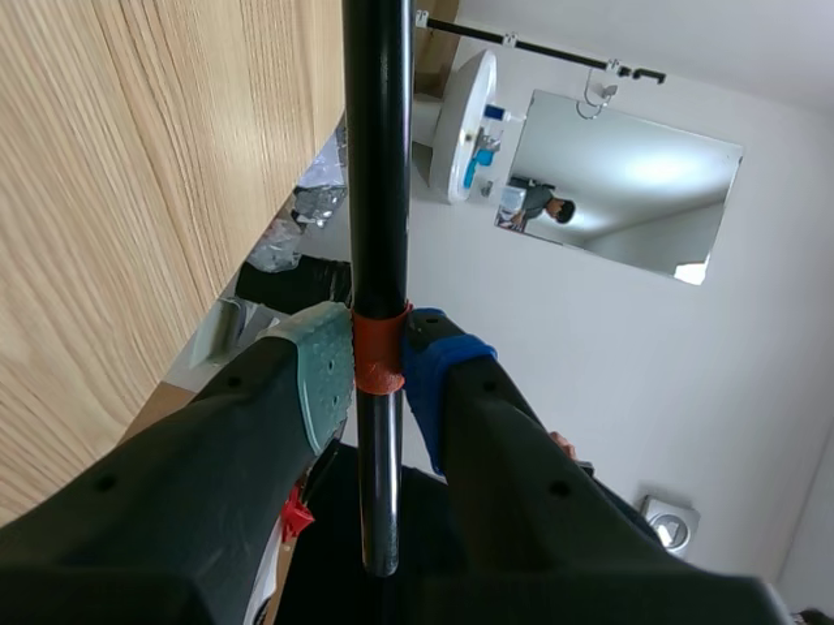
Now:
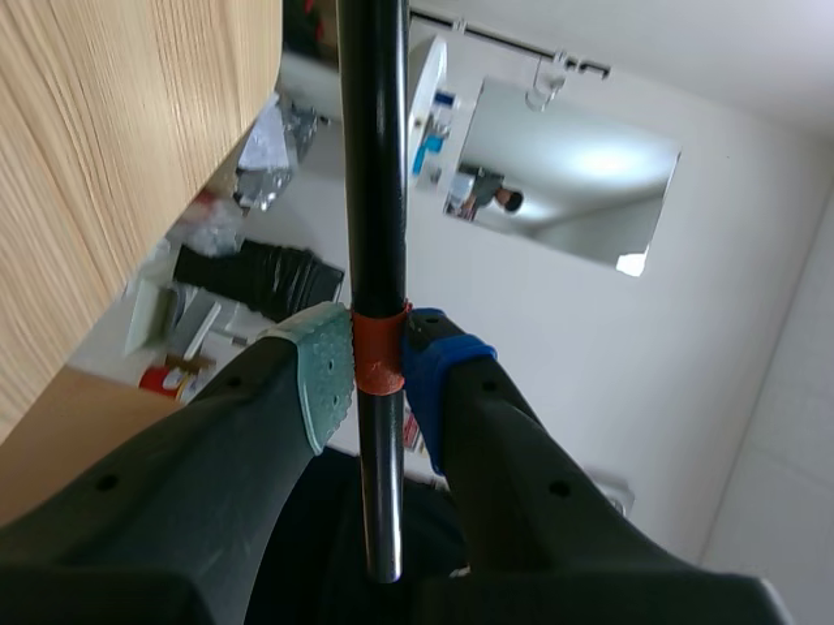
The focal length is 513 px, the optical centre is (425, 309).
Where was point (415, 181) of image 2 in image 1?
[465, 195]
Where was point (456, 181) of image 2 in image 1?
[507, 193]
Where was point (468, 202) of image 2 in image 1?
[519, 214]
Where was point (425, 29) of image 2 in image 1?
[474, 45]
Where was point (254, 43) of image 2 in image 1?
[328, 72]
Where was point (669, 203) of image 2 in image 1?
[731, 209]
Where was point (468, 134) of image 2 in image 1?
[518, 147]
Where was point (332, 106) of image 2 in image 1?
hidden
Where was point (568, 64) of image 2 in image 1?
[622, 71]
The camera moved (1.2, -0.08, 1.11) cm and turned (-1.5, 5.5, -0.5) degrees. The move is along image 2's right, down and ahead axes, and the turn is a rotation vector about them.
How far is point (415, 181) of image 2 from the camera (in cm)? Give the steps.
In image 1: (465, 195)
Lens distortion: small
Without the rotation = (465, 195) rotated by (1.5, -5.5, 0.5) degrees = (417, 181)
Disparity in x = 417 − 415 = 2 px, too small to triangulate
Depth by eye ≈ 219.0 cm
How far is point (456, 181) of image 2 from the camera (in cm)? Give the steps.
In image 1: (507, 193)
Lens distortion: small
Without the rotation = (507, 193) rotated by (1.5, -5.5, 0.5) degrees = (459, 181)
Disparity in x = 459 − 456 = 3 px, too small to triangulate
Depth by eye ≈ 210.8 cm
